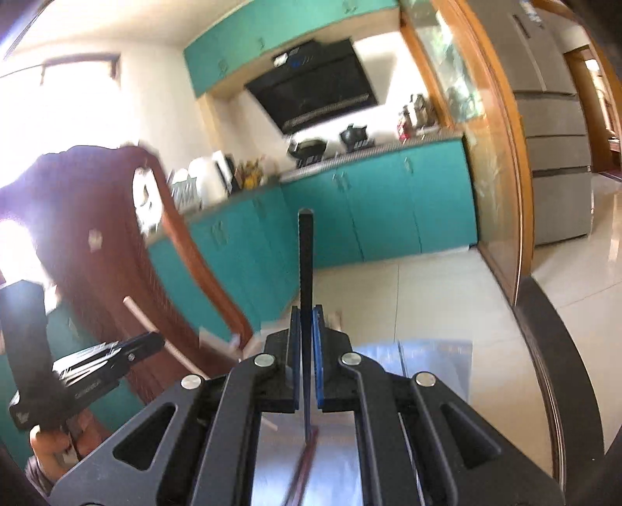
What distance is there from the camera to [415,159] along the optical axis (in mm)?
1238

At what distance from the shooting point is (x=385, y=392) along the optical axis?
0.200 feet

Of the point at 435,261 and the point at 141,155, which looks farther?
the point at 435,261

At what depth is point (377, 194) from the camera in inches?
55.55

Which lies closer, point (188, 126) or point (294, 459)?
point (294, 459)

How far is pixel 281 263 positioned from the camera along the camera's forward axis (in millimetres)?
1469

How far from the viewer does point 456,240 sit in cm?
135.0

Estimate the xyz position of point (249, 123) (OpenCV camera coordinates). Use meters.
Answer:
(-0.521, -1.161, 1.881)

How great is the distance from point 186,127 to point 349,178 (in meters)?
1.226

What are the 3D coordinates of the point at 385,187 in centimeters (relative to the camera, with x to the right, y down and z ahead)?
(47.2, -40.2, 137.8)

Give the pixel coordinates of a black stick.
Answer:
(306, 265)

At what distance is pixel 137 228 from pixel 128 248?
0.041m

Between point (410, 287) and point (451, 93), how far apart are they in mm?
1210

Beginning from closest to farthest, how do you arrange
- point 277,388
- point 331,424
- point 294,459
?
1. point 277,388
2. point 294,459
3. point 331,424

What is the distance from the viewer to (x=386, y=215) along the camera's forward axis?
144.9cm

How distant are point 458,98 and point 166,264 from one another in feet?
5.341

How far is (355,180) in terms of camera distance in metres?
1.419

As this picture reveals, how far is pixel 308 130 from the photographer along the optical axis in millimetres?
1777
